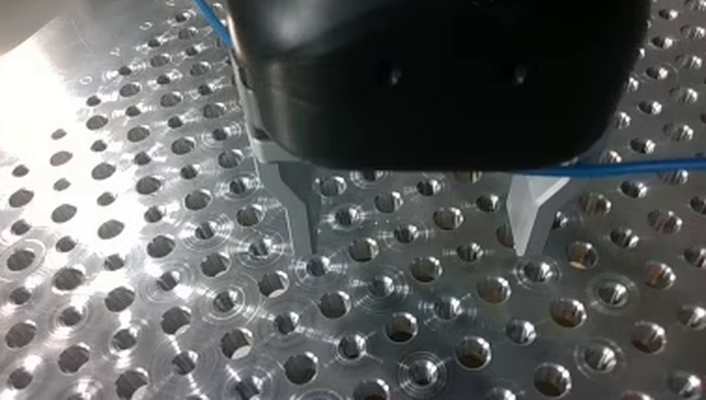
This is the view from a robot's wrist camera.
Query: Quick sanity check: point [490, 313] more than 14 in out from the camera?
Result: No
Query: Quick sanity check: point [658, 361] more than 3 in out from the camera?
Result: Yes
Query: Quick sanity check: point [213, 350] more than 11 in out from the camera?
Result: No
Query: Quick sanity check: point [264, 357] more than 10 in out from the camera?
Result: No
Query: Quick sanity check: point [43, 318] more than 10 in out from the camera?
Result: No
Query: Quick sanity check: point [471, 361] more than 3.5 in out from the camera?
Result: Yes
